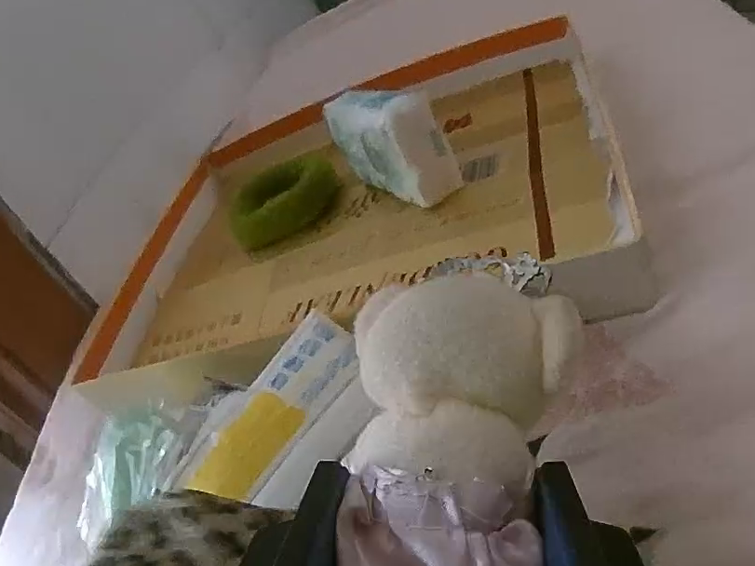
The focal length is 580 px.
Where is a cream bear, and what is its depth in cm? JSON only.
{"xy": [464, 360], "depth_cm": 12.1}
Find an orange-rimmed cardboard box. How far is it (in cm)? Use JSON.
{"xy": [200, 310], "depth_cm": 31.6}
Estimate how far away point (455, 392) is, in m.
0.120
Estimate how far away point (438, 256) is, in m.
0.256
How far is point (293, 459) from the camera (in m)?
0.170
